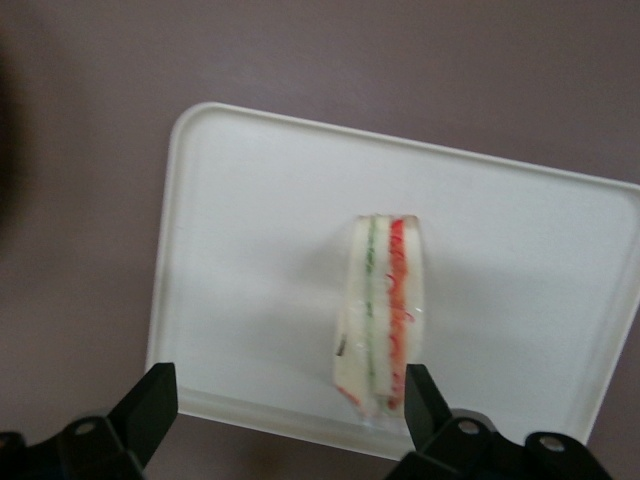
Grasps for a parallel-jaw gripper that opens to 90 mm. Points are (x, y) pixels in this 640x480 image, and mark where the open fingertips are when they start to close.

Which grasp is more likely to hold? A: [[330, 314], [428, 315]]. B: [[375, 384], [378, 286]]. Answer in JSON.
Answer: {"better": "A", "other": "too_narrow"}

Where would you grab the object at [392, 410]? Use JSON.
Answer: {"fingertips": [[328, 311], [430, 326]]}

